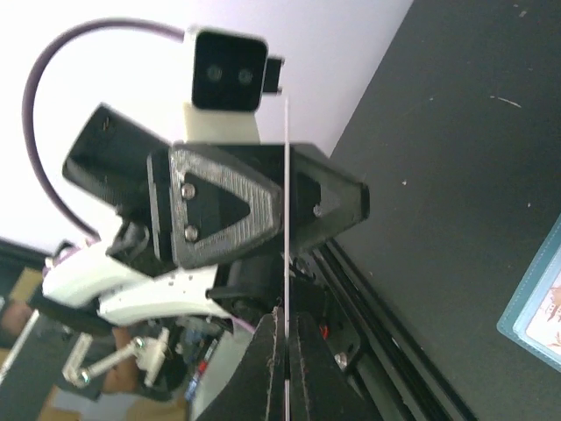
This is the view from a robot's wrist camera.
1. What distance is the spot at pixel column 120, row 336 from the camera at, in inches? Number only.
49.3
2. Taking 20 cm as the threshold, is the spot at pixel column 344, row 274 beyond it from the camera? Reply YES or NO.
YES.
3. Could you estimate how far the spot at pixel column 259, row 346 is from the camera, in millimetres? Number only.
73
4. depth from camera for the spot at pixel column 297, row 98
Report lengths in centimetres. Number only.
66.1
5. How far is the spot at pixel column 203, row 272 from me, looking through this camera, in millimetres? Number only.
408
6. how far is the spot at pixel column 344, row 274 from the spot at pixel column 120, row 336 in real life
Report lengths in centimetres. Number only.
110.9
